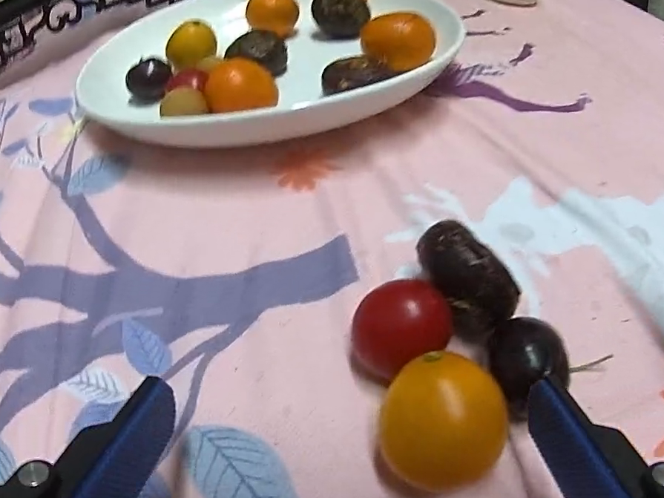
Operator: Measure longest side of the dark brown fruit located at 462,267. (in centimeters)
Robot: 3.7 cm, roughly.
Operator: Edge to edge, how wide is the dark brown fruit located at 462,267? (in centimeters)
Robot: About 2.0 cm.
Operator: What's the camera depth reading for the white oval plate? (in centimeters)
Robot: It's about 18.8 cm away.
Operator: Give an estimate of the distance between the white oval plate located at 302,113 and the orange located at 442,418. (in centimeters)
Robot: Roughly 13.6 cm in a straight line.
